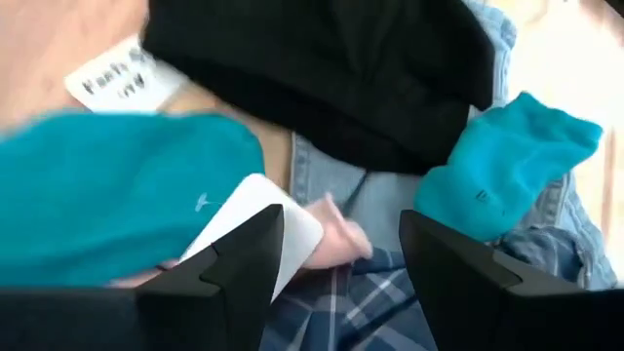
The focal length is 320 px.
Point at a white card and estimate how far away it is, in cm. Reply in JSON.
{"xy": [124, 82], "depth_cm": 15.9}
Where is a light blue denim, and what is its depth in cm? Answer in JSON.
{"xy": [373, 194], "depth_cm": 19.4}
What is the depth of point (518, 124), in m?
0.215
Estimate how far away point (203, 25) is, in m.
0.149
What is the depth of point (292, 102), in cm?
16.3
